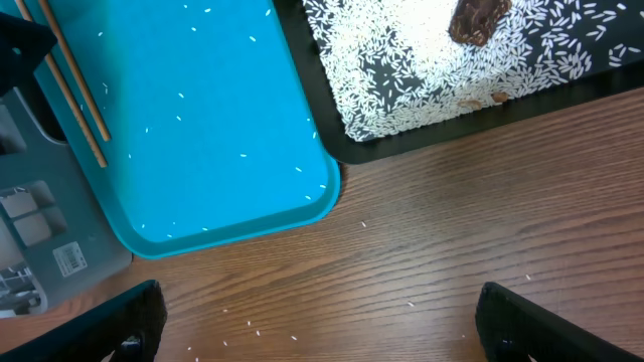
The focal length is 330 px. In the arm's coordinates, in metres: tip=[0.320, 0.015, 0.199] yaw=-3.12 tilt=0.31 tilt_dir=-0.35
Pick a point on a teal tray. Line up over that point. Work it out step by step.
Teal tray: at (219, 176)
Where the gripper would land: (386, 153)
Error right in the image ≈ -0.170 m
Error up in the image ≈ -0.041 m
Image right, in the arm's axes = (cos(yaw), sin(yaw)) = (cos(-3.12), sin(-3.12)) = (-1.000, -0.022)
Image up, in the arm's axes = (-sin(yaw), cos(yaw)) = (0.022, -1.000)
Move = error right * image right + error up * image up = -0.170 * (-1.000, -0.022) + (-0.041) * (0.022, -1.000) = (0.169, 0.045) m
New position = tip + move = (0.320, 0.015) + (0.169, 0.045) = (0.489, 0.060) m
Distance to move = sqrt(0.169^2 + 0.045^2) = 0.175 m
Already lined up (within 0.02 m)? 0.175 >= 0.02, so no
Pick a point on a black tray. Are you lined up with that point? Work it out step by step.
Black tray: at (602, 84)
Where the gripper would land: (386, 153)
Error right in the image ≈ 0.138 m
Error up in the image ≈ 0.056 m
Image right, in the arm's axes = (cos(yaw), sin(yaw)) = (cos(-3.12), sin(-3.12)) = (-1.000, -0.022)
Image up, in the arm's axes = (-sin(yaw), cos(yaw)) = (0.022, -1.000)
Move = error right * image right + error up * image up = 0.138 * (-1.000, -0.022) + 0.056 * (0.022, -1.000) = (-0.137, -0.059) m
New position = tip + move = (0.320, 0.015) + (-0.137, -0.059) = (0.183, -0.044) m
Distance to move = sqrt((-0.137)^2 + (-0.059)^2) = 0.149 m
Lined up (within 0.02 m)? 0.149 >= 0.02, so no
